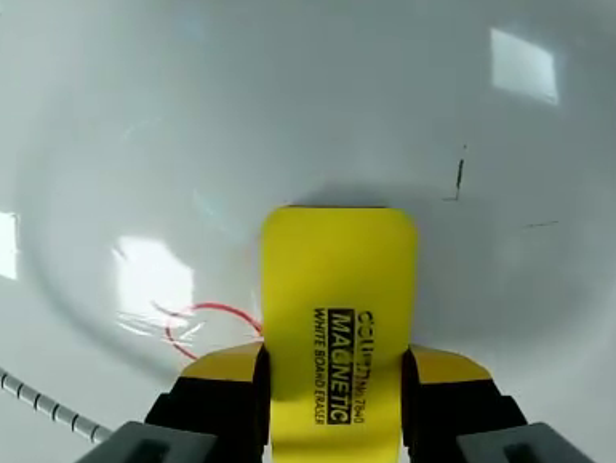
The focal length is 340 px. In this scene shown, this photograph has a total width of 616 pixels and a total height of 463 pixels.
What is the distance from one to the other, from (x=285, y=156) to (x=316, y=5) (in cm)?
7.0

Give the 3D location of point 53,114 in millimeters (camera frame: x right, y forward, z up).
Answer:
(-136, 132, 57)

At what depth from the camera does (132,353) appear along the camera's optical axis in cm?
13.6

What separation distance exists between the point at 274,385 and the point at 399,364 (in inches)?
1.55

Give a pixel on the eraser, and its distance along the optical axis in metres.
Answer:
(335,324), 0.098 metres

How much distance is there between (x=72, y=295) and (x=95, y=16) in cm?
14.6

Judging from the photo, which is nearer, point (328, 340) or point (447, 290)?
point (328, 340)

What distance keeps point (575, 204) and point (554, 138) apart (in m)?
0.03

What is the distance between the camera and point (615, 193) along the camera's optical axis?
0.400 ft

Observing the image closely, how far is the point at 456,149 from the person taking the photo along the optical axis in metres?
0.12

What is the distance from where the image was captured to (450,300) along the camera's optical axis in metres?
0.13

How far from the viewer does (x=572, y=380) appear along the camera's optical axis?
0.422 feet

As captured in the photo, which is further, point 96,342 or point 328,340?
point 96,342

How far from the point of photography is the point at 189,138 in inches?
5.10

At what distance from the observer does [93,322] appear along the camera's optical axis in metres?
0.14

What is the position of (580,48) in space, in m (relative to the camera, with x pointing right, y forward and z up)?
(0.147, 0.118, 0.097)

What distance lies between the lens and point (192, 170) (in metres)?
0.13

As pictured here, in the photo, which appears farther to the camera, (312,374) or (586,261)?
(586,261)
